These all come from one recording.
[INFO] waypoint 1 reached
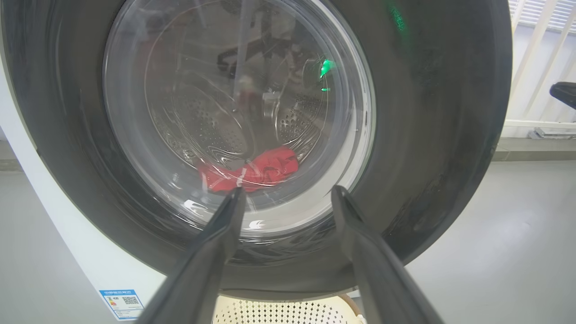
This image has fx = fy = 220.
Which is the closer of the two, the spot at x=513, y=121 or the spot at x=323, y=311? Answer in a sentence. Of the two, the spot at x=513, y=121 and the spot at x=323, y=311, the one nearest the camera is the spot at x=323, y=311.
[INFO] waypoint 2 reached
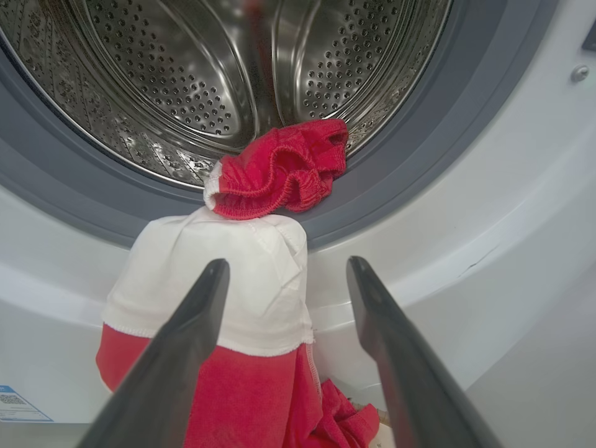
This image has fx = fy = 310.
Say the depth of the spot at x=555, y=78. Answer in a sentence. From the viewpoint of this photo, the spot at x=555, y=78 is 15.9 centimetres away.
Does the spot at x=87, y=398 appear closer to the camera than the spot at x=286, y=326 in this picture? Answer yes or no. no
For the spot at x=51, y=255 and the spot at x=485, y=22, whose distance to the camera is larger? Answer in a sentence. Given the spot at x=51, y=255 and the spot at x=485, y=22, the farther one from the lens is the spot at x=51, y=255.
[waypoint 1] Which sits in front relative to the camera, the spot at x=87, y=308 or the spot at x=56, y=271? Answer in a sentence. Of the spot at x=56, y=271 and the spot at x=87, y=308, the one nearer the lens is the spot at x=87, y=308.
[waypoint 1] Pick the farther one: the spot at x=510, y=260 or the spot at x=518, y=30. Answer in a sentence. Of the spot at x=510, y=260 and the spot at x=518, y=30, the one sitting further away is the spot at x=518, y=30.
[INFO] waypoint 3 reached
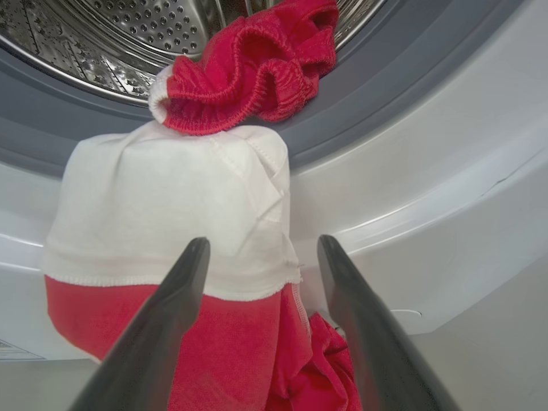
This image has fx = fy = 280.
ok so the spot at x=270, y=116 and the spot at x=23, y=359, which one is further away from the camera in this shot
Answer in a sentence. As for the spot at x=270, y=116 and the spot at x=23, y=359, the farther away is the spot at x=23, y=359.
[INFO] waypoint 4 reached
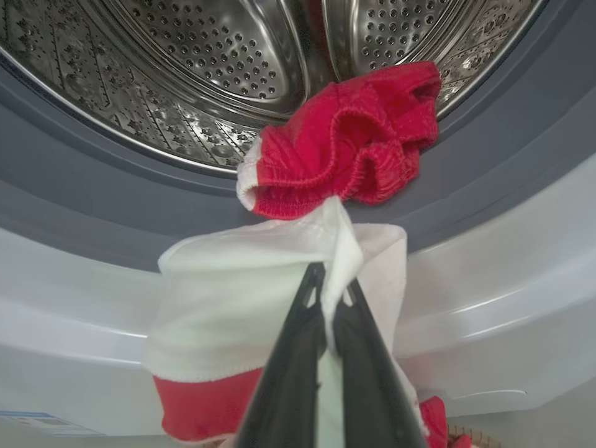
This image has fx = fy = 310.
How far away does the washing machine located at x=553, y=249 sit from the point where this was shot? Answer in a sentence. The camera is separated from the washing machine located at x=553, y=249 by 14.4 centimetres.
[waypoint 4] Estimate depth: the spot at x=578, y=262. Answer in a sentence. As far as I can tell, the spot at x=578, y=262 is 14.5 centimetres from the camera.
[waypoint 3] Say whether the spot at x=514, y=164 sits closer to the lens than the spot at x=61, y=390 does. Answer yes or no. yes
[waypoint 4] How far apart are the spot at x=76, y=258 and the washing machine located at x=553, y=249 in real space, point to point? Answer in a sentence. A straight line from the spot at x=76, y=258 to the washing machine located at x=553, y=249 would be 24.7 centimetres long.
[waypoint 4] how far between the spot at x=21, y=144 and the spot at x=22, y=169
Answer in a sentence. The spot at x=22, y=169 lies at a distance from the spot at x=21, y=144 of about 1.6 centimetres.
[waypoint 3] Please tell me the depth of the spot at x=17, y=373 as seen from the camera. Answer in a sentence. The spot at x=17, y=373 is at a depth of 34.0 centimetres.
